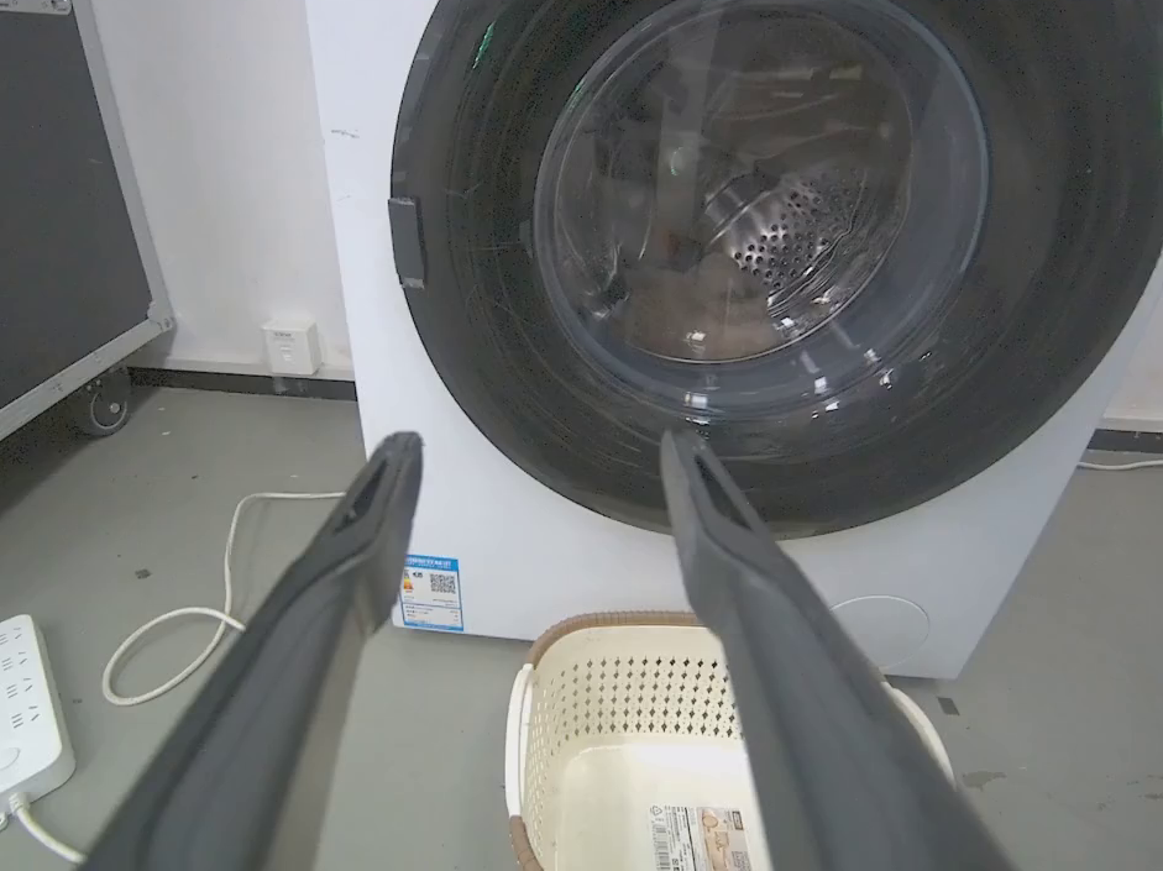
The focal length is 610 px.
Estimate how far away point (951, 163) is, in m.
0.395
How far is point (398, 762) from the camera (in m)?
0.579
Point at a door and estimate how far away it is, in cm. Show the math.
Pixel: (1072, 267)
Endpoints: (397, 258), (1156, 258)
Size in pixels = 1156 − 397 = 759 px
Real size ≈ 48.8 cm
Depth = focal length × real size / size in pixels = 610 × 48.8 / 759 = 39.2 cm
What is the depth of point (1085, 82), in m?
0.328
